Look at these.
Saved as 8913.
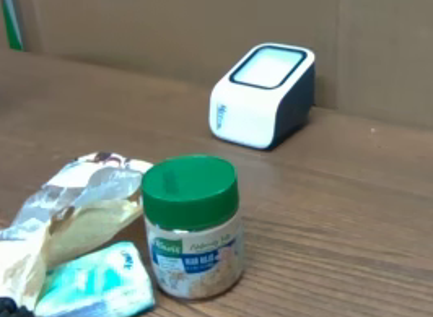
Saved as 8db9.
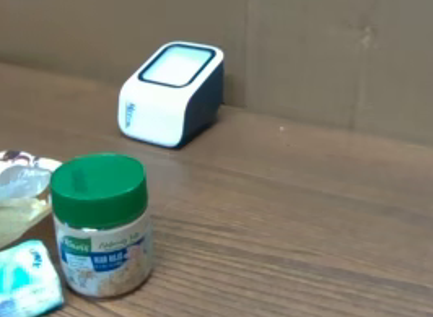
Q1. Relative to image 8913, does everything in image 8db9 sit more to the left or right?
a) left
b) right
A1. a

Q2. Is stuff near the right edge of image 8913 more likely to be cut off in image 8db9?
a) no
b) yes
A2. a

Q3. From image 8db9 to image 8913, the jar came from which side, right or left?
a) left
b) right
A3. a

